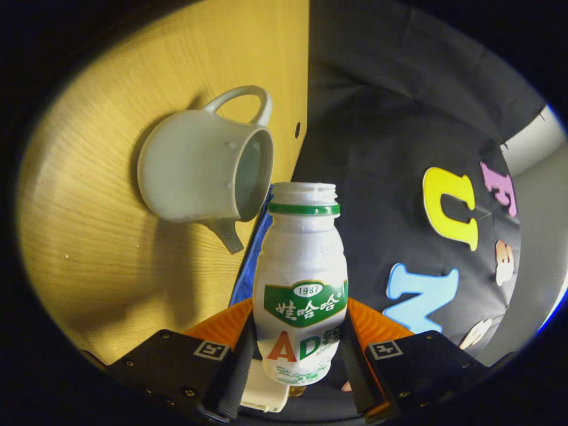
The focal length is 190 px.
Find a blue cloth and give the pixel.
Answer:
[249,266]

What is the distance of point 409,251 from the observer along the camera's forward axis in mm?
439

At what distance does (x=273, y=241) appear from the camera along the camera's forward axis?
0.093m

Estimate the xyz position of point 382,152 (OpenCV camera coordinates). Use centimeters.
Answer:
(33.8, -24.4, 56.3)

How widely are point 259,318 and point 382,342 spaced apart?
0.069 m

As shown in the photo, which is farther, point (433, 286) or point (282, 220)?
point (433, 286)

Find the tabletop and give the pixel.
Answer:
[96, 236]

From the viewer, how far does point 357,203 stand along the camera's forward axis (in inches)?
20.42

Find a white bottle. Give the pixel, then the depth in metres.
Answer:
(300, 278), 0.081 metres

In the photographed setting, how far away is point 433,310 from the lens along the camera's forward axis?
358 millimetres

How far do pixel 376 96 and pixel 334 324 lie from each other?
2.522 ft

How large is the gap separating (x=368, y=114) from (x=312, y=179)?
1.174 ft

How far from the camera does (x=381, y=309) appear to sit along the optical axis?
399mm

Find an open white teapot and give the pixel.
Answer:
(201, 168)

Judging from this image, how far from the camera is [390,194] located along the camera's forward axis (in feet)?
1.668

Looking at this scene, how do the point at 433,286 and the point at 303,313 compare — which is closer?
the point at 303,313

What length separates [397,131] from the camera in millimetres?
541

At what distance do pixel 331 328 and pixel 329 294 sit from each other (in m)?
0.030

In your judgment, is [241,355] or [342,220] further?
[342,220]

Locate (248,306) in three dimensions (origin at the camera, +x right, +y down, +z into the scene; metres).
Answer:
(-0.026, 0.073, 0.115)

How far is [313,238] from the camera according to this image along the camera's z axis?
0.088m
